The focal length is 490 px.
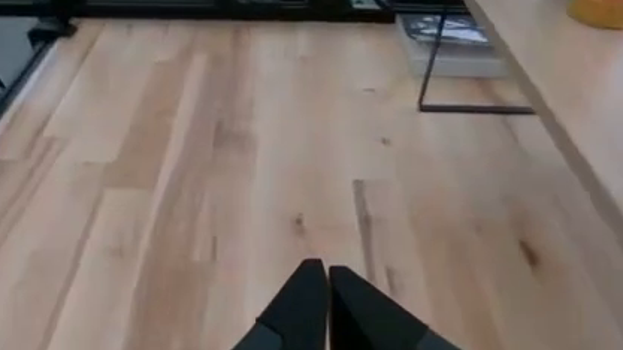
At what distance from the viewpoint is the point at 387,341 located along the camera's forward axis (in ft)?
0.23

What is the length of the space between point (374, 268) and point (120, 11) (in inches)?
20.94

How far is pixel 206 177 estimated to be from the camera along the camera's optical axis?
1.464 ft

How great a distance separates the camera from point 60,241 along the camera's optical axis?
14.91 inches

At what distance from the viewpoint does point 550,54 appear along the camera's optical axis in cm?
34.3

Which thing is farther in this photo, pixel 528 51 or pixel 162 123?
pixel 162 123

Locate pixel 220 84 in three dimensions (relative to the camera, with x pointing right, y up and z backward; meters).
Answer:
(-0.107, 0.105, -0.566)

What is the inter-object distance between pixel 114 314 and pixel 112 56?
383mm

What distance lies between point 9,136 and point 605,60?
52.2cm

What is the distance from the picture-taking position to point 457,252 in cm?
39.9

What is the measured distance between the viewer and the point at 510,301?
366 millimetres

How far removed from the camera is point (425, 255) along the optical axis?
0.39 metres

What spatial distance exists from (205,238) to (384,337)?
33.7cm

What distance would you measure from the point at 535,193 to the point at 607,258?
0.266 ft

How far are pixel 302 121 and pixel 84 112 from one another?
0.23m

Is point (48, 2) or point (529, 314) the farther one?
point (48, 2)

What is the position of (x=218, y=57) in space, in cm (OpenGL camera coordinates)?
(-11.8, 14.7, -61.3)

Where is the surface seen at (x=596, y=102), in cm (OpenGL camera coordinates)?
(16.9, 4.3, -30.0)

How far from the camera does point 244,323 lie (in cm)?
33.7

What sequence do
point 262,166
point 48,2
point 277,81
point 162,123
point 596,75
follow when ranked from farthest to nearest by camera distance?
point 48,2 > point 277,81 > point 162,123 > point 262,166 > point 596,75

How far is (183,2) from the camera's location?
2.264ft

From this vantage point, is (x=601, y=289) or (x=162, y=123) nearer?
(x=601, y=289)

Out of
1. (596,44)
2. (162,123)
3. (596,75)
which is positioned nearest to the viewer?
(596,75)
